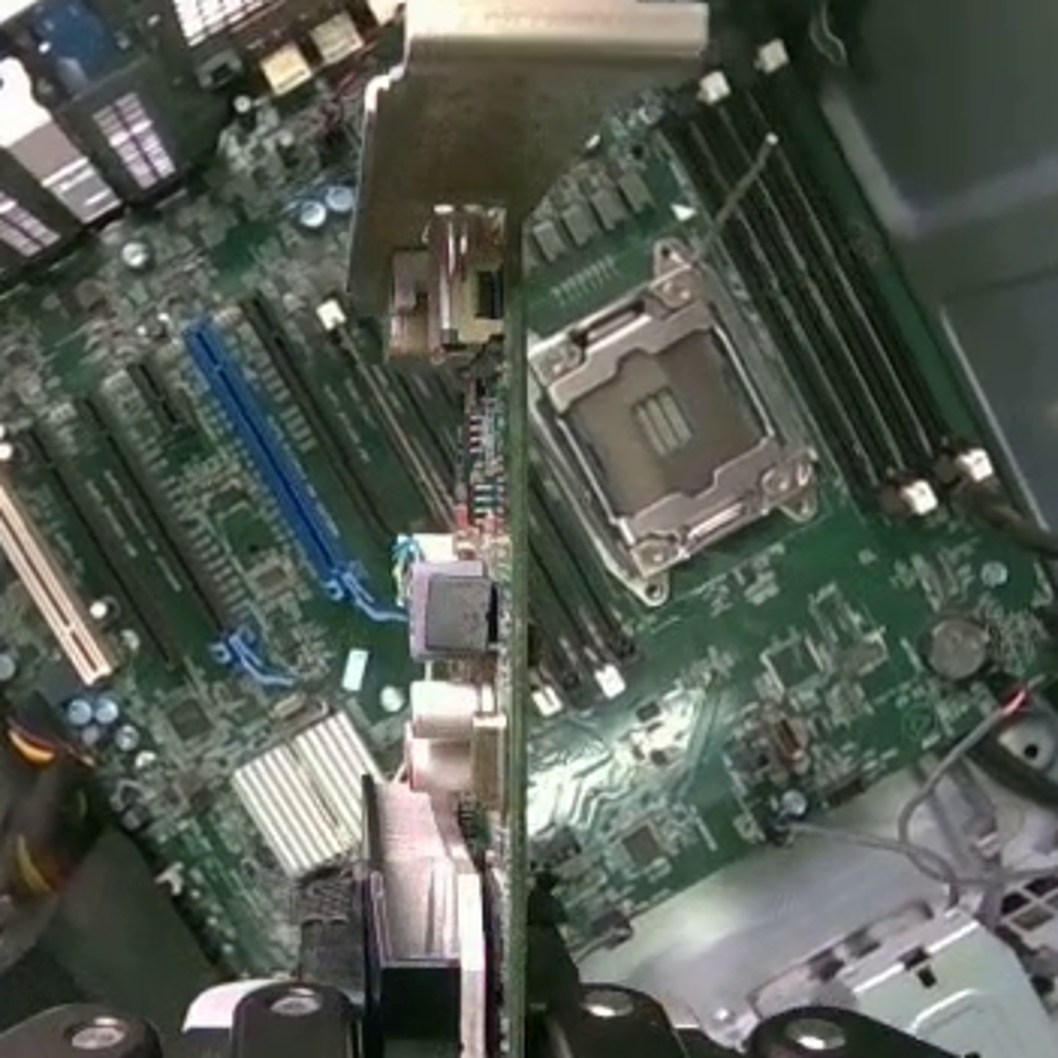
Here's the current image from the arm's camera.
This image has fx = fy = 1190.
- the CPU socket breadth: 3.1 inches
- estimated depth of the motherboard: 15.1 inches
